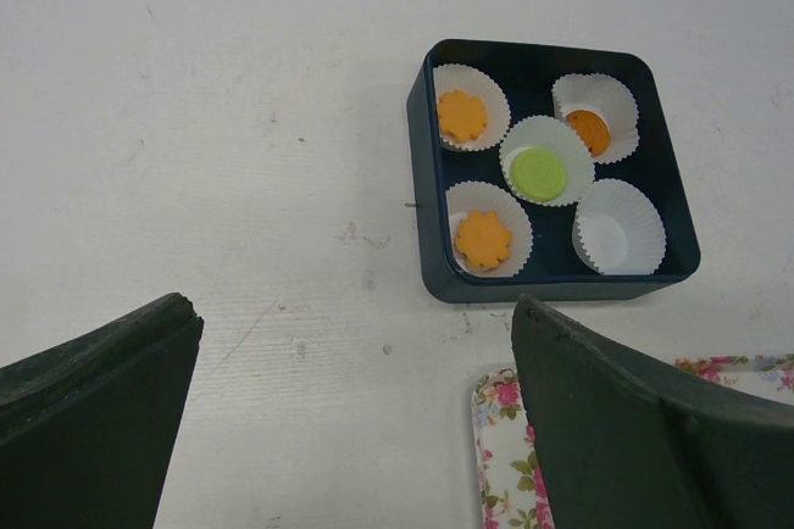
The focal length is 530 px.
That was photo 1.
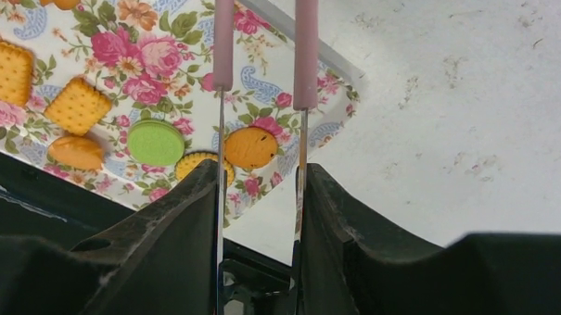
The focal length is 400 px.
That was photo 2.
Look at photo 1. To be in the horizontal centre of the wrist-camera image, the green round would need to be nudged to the left.
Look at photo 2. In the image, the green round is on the left.
